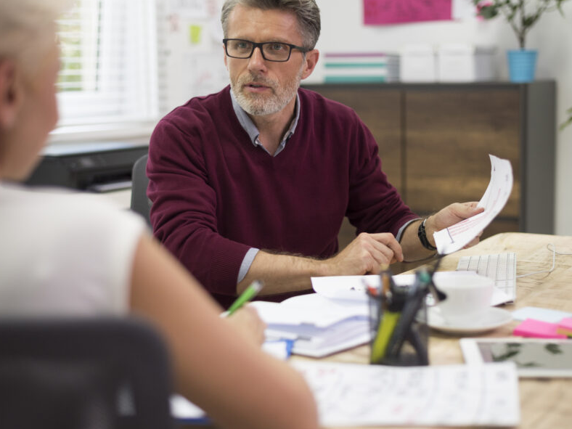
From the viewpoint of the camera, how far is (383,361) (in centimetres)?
107

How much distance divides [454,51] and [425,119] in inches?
13.9

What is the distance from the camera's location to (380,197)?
2.17 meters

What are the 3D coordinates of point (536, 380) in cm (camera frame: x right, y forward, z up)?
(35, 102, -23)

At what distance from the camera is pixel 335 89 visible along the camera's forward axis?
12.4 feet

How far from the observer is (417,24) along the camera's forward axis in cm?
394

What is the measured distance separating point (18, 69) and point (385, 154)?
10.2 feet

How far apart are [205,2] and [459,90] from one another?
1.36m

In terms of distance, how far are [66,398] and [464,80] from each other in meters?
3.28

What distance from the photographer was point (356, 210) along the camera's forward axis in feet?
7.32

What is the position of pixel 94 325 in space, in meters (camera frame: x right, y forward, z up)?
(-0.13, 0.51, -0.08)

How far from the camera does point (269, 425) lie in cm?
74

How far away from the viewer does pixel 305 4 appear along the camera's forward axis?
6.71 feet

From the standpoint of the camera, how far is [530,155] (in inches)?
134

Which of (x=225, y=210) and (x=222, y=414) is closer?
(x=222, y=414)

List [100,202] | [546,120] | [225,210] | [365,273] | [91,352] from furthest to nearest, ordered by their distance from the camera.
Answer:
[546,120], [225,210], [365,273], [100,202], [91,352]

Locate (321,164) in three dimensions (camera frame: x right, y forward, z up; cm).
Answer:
(10, 208, 14)

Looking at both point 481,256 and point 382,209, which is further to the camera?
point 382,209

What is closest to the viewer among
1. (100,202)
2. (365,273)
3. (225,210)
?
(100,202)

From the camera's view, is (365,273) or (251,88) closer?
(365,273)

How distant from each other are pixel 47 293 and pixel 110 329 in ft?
0.34

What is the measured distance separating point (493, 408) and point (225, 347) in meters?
0.39

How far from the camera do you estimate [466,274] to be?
1319mm
